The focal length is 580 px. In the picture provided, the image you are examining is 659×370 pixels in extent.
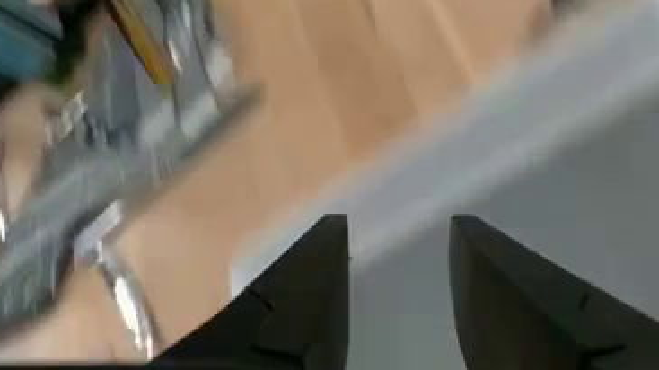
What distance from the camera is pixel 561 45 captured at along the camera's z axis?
24.3cm

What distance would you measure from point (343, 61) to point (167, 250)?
186 millimetres

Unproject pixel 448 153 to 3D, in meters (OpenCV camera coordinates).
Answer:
(0.056, -0.015, 0.275)

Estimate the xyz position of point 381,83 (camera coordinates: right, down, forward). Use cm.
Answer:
(3.3, -6.4, 36.5)

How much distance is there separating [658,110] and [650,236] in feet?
0.191

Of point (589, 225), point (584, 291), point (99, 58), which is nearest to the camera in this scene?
point (584, 291)

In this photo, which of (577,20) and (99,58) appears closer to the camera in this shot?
(577,20)

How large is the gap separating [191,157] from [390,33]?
0.181 meters

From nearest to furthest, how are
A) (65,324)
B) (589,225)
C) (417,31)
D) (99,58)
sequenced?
(589,225) → (417,31) → (65,324) → (99,58)

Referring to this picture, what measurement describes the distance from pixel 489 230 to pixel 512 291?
0.92 inches

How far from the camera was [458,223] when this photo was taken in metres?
0.102

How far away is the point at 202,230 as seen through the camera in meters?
0.417

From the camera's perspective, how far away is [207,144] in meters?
0.444

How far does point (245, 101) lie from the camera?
0.435 m

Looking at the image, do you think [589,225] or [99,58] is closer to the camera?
[589,225]

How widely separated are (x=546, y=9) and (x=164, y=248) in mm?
304

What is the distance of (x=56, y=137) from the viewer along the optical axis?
581mm

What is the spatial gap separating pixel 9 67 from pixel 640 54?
0.572m

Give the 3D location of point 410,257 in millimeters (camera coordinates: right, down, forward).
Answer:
(42, 37, 307)

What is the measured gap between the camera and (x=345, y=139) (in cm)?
36.8

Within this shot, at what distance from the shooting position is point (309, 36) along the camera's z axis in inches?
16.63

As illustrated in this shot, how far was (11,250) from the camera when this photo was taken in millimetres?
540
